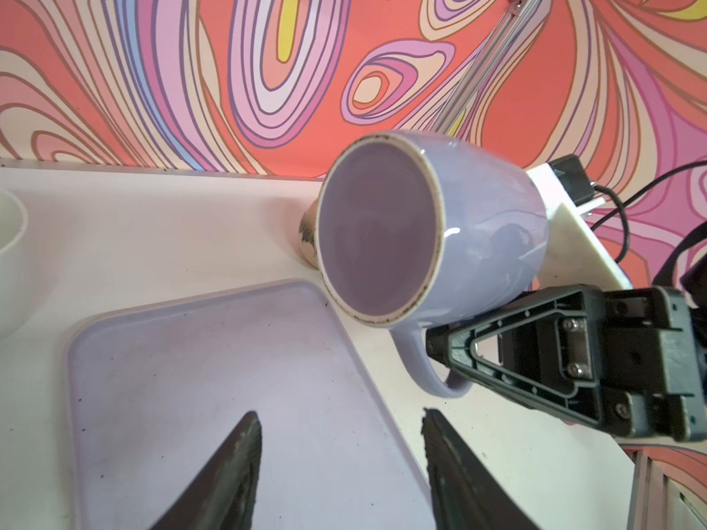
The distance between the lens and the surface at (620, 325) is 16.0 centimeters.
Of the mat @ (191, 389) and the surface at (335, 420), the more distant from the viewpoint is the surface at (335, 420).
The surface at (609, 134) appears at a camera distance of 55.2 centimeters.
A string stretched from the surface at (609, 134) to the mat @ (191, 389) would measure 75.3 centimeters.
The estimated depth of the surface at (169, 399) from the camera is 25.9 centimeters.
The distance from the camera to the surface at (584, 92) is 56.8 centimeters.
